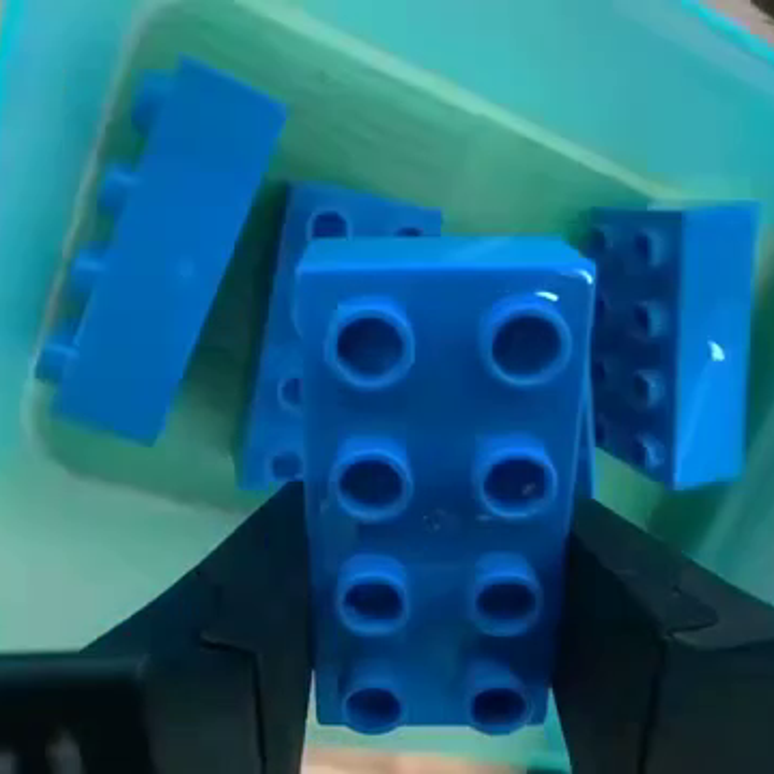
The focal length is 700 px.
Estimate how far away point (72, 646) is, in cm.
17.4
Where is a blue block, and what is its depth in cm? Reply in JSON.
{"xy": [443, 484], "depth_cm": 8.3}
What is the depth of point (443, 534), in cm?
8.5
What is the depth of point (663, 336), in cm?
15.9
